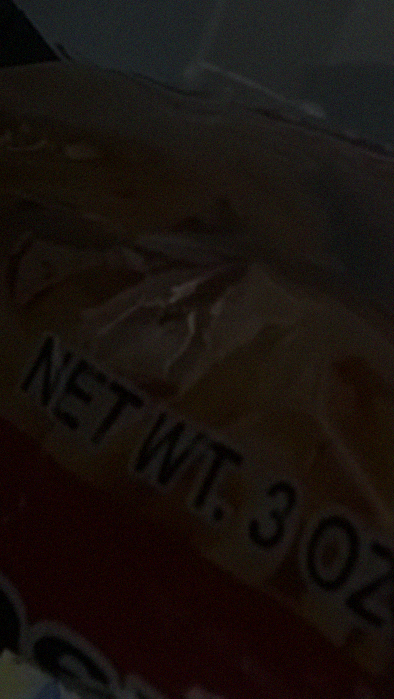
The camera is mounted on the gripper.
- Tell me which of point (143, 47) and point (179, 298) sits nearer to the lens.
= point (179, 298)
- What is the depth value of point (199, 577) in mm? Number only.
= 49
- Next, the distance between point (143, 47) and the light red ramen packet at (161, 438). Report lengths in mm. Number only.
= 209
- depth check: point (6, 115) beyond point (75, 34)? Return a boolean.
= false
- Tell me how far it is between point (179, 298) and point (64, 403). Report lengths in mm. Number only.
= 9
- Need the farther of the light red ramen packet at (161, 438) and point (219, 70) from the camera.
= point (219, 70)
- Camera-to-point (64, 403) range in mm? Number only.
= 51
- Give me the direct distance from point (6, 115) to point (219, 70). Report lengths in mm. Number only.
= 173
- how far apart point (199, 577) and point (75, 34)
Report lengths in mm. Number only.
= 232
